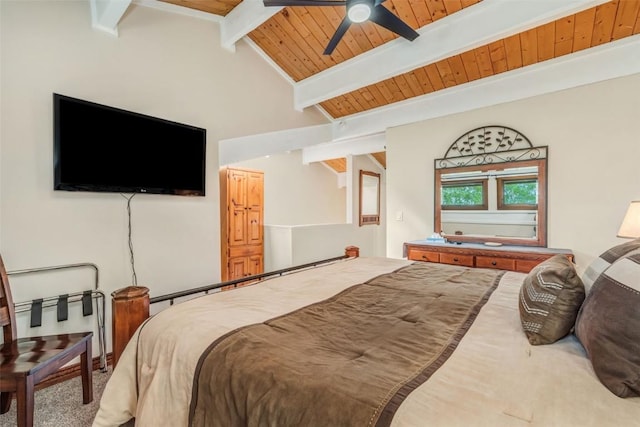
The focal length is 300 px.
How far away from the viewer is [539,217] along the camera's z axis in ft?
10.5

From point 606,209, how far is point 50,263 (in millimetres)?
4768

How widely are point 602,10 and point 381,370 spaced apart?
348cm

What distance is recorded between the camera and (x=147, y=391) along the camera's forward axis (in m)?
1.20

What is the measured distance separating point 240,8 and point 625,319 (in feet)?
11.9

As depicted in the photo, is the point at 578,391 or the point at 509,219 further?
the point at 509,219

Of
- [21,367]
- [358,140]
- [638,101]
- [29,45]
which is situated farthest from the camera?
[358,140]

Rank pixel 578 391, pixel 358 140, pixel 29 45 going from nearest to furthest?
1. pixel 578 391
2. pixel 29 45
3. pixel 358 140

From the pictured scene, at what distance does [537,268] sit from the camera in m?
1.35

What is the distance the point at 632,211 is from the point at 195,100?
3.80 m

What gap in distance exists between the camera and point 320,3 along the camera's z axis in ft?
6.81

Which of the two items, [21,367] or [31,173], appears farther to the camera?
[31,173]

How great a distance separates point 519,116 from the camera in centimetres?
334

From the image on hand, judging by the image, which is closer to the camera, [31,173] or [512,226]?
[31,173]

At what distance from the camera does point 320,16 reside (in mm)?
3039

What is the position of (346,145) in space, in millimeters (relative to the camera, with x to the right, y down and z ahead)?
(487, -1250, 5551)

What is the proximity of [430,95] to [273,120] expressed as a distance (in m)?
2.06

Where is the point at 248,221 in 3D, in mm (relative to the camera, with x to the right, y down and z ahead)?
(-1234, 138, 5211)

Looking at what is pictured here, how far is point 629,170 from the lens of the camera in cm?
279

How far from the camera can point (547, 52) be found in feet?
9.89

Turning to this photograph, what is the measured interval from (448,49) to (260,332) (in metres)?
2.92

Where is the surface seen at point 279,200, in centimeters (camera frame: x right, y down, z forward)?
(-81, -26, 604)

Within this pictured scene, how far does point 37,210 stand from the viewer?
2.14m
